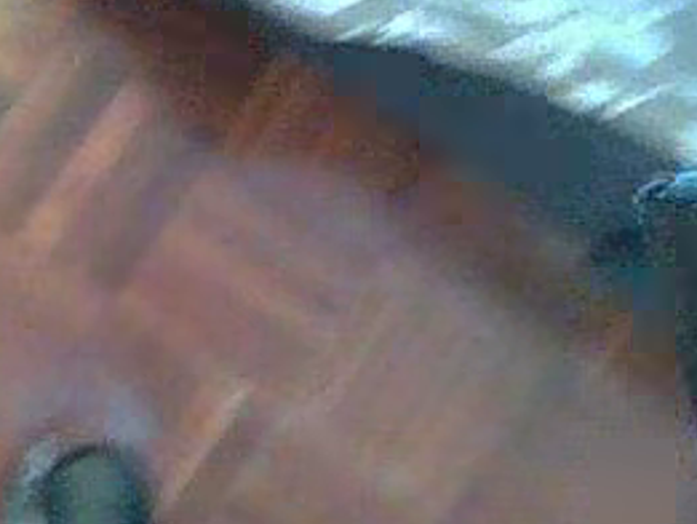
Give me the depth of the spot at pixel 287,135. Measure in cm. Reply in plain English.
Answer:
Roughly 68.4 cm from the viewpoint.
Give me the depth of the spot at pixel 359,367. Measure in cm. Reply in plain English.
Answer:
Roughly 70.4 cm from the viewpoint.
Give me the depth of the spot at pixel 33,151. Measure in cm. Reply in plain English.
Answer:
Roughly 66.2 cm from the viewpoint.
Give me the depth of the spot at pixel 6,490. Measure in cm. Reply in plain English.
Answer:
Roughly 67.1 cm from the viewpoint.
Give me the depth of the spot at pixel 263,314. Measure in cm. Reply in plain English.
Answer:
Roughly 69.2 cm from the viewpoint.
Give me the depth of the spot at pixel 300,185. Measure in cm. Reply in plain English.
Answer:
Roughly 68.9 cm from the viewpoint.
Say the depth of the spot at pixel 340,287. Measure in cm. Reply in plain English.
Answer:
Roughly 69.8 cm from the viewpoint.
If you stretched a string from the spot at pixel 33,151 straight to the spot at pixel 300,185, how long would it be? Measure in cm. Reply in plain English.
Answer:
Straight line: 17.2 cm.
